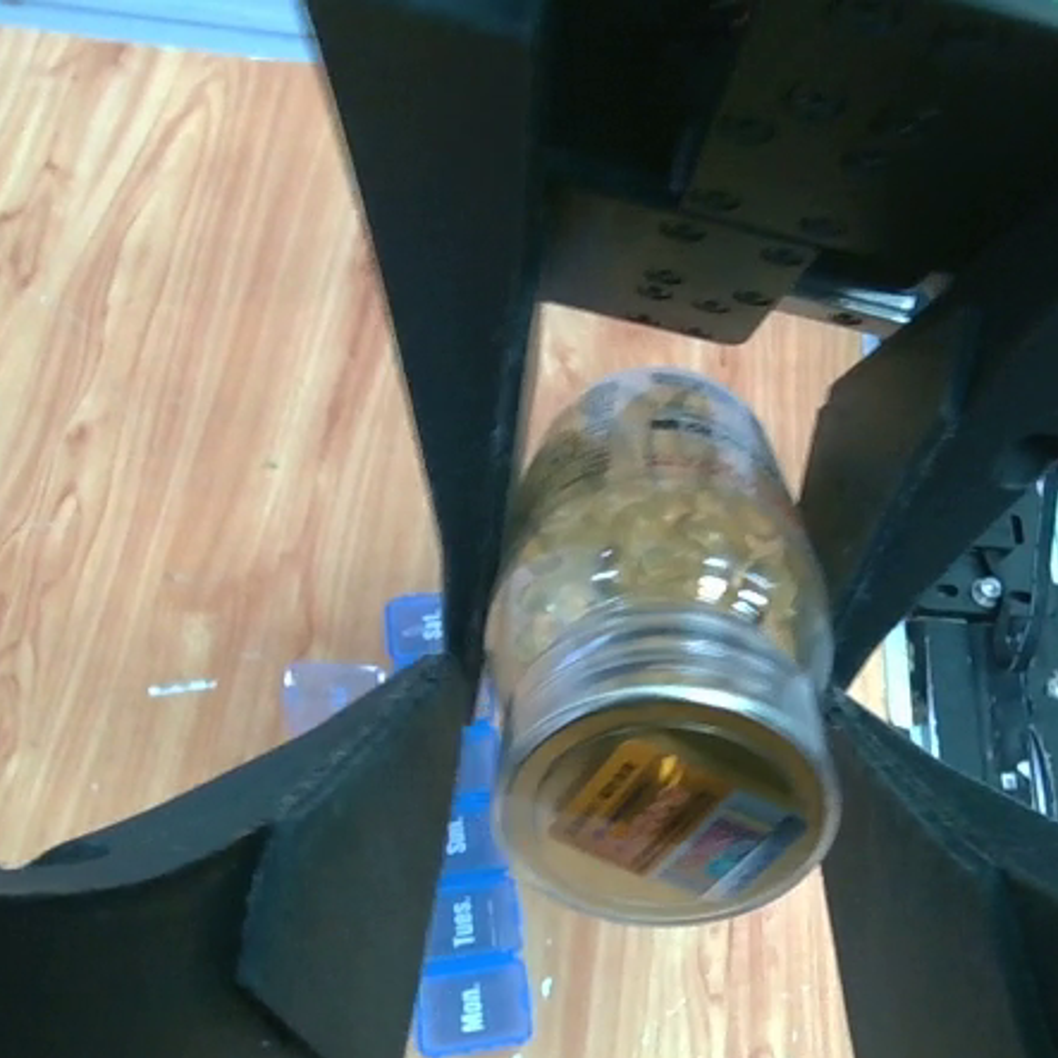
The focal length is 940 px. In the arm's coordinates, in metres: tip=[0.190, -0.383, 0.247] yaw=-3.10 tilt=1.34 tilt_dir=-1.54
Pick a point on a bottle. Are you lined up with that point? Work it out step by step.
Bottle: pixel (660, 638)
Going straight down, the gripper lands at: (614, 697)
Gap right in the picture ≈ 0.003 m
Gap up in the picture ≈ -0.009 m (measured parallel to the ground, though from here the point appears above the landing spot)
Picture right, in the arm's axes = (cos(yaw), sin(yaw)) = (cos(-3.10), sin(-3.10)) = (-0.999, -0.042)
Picture up, in the arm's axes = (-sin(yaw), cos(yaw)) = (0.042, -0.999)
Move = gap right * picture right + gap up * picture up = 0.003 * (-0.999, -0.042) + (-0.009) * (0.042, -0.999) = (-0.003, 0.009) m
Target = tip + move = (0.190, -0.383) + (-0.003, 0.009) = (0.187, -0.374) m
Length of the move = sqrt((-0.003)^2 + 0.009^2) = 0.009 m
Lined up (within 0.02 m)? 0.009 < 0.02, so yes
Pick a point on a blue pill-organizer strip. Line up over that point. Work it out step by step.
Blue pill-organizer strip: pixel (474, 989)
Going straight down, the gripper lands at: (614, 697)
Gap right in the picture ≈ -0.035 m
Gap up in the picture ≈ -0.035 m
Picture right, in the arm's axes = (cos(yaw), sin(yaw)) = (cos(-3.10), sin(-3.10)) = (-0.999, -0.042)
Picture up, in the arm's axes = (-sin(yaw), cos(yaw)) = (0.042, -0.999)
Move = gap right * picture right + gap up * picture up = -0.035 * (-0.999, -0.042) + (-0.035) * (0.042, -0.999) = (0.033, 0.036) m
Target = tip + move = (0.190, -0.383) + (0.033, 0.036) = (0.223, -0.347) m
Length of the move = sqrt(0.033^2 + 0.036^2) = 0.049 m
Lined up already (within 0.02 m)? 0.049 >= 0.02, so no
